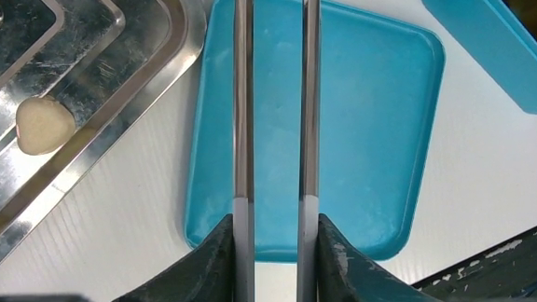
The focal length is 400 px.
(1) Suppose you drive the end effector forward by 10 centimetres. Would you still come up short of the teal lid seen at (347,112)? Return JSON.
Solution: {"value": true}
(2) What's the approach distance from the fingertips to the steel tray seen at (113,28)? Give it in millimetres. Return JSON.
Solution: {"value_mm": 135}
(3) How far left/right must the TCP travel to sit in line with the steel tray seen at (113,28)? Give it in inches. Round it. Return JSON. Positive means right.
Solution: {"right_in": -4}
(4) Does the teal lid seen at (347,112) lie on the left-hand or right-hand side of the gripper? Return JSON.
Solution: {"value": "right"}
